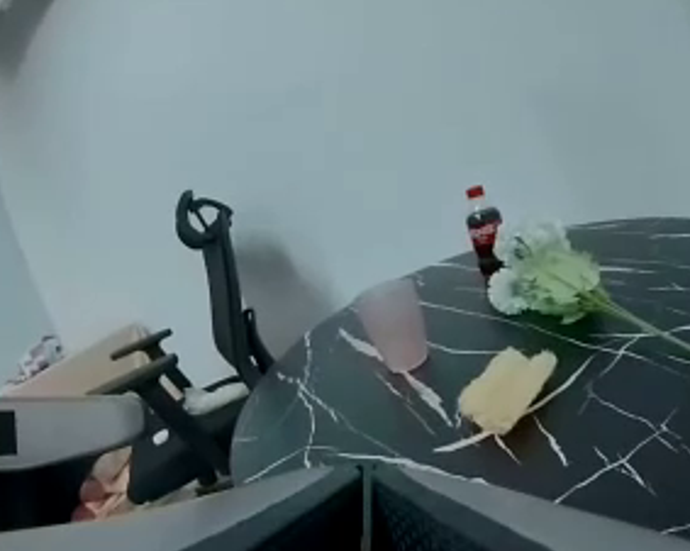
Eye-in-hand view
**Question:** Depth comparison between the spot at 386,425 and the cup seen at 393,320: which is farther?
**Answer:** The cup seen at 393,320

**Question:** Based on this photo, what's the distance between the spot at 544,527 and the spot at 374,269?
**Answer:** About 114 cm

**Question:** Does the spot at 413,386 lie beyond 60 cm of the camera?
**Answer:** No

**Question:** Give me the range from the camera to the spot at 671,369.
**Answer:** About 24 cm

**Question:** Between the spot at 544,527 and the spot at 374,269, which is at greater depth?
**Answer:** The spot at 374,269

